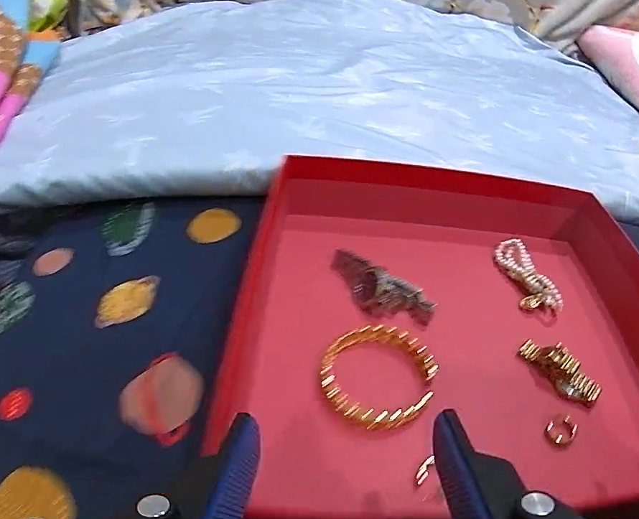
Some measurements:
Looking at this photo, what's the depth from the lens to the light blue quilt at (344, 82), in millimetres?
489 millimetres.

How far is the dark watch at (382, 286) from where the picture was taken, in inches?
9.7 inches.

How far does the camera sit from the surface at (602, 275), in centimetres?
27.5 centimetres.

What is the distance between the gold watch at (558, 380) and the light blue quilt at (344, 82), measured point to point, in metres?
0.403 metres.

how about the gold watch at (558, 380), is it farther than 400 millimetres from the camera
No.

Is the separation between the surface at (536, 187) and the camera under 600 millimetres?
Yes.

